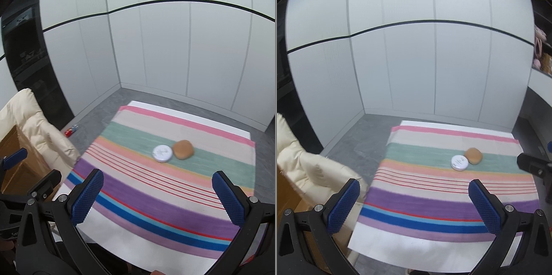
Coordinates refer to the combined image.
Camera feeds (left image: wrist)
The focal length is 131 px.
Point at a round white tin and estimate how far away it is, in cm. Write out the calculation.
Pixel: (163, 153)
Edge pixels: (152, 153), (172, 153)
Size in pixels = 172 − 152 = 20 px
Real size ≈ 6.1 cm
Depth = focal length × real size / size in pixels = 131 × 6.1 / 20 = 40.0 cm
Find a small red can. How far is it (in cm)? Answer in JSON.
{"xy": [68, 132], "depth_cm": 108.2}
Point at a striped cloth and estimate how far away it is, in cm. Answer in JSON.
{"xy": [156, 189], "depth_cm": 32.3}
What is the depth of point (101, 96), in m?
1.418
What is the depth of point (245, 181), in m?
0.311
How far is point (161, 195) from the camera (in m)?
0.313
